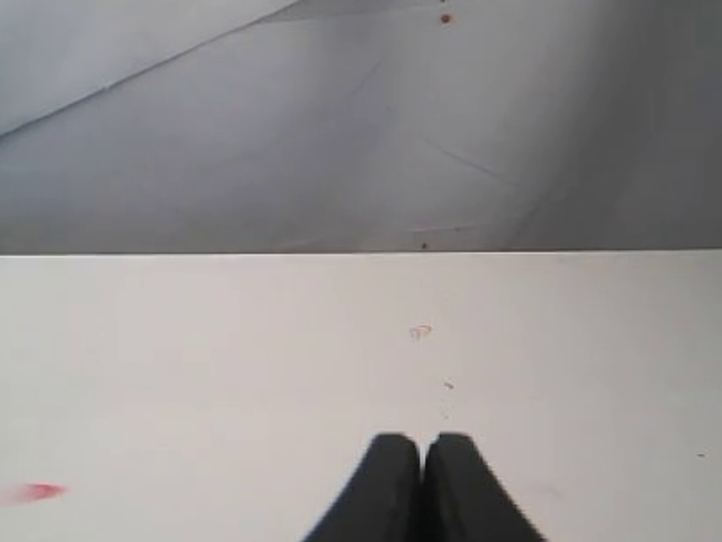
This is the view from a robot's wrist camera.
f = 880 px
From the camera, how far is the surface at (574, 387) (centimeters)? I'd say 52.5cm.
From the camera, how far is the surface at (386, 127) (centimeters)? I'd say 97.0cm.
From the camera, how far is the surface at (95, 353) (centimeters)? I'd say 56.6cm.
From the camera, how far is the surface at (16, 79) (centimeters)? I'd say 93.4cm.
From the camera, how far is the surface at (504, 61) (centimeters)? I'd say 94.4cm.
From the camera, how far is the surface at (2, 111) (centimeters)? I'd say 94.8cm.
